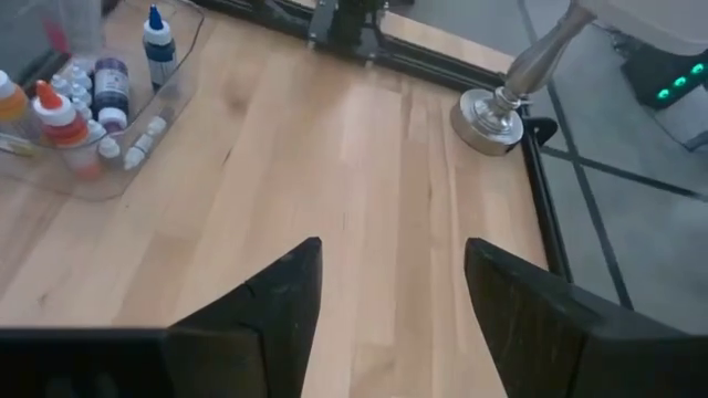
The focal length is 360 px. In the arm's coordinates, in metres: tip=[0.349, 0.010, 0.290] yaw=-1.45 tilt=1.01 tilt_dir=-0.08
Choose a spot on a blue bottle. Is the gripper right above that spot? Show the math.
Blue bottle: at (158, 44)
Going straight down, the gripper lands at: (269, 391)
Gap right in the image: about -0.188 m
Gap up in the image: about 0.338 m
Image right, in the arm's axes = (cos(yaw), sin(yaw)) = (cos(-1.45), sin(-1.45)) = (0.121, -0.993)
Image up, in the arm's axes = (-sin(yaw), cos(yaw)) = (0.993, 0.121)
Move = gap right * image right + gap up * image up = -0.188 * (0.121, -0.993) + 0.338 * (0.993, 0.121) = (0.313, 0.228) m
New position = tip + move = (0.349, 0.010) + (0.313, 0.228) = (0.662, 0.238) m
Length of the move = sqrt(0.313^2 + 0.228^2) = 0.387 m
Lined up (within 0.02 m)? 0.387 >= 0.02, so no
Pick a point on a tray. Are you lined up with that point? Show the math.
Tray: at (132, 155)
Going straight down, the gripper lands at: (269, 391)
Gap right in the image: about -0.190 m
Gap up in the image: about 0.227 m
Image right, in the arm's axes = (cos(yaw), sin(yaw)) = (cos(-1.45), sin(-1.45)) = (0.121, -0.993)
Image up, in the arm's axes = (-sin(yaw), cos(yaw)) = (0.993, 0.121)
Move = gap right * image right + gap up * image up = -0.190 * (0.121, -0.993) + 0.227 * (0.993, 0.121) = (0.202, 0.216) m
New position = tip + move = (0.349, 0.010) + (0.202, 0.216) = (0.551, 0.226) m
Length of the move = sqrt(0.202^2 + 0.216^2) = 0.296 m
Lined up (within 0.02 m)? 0.296 >= 0.02, so no
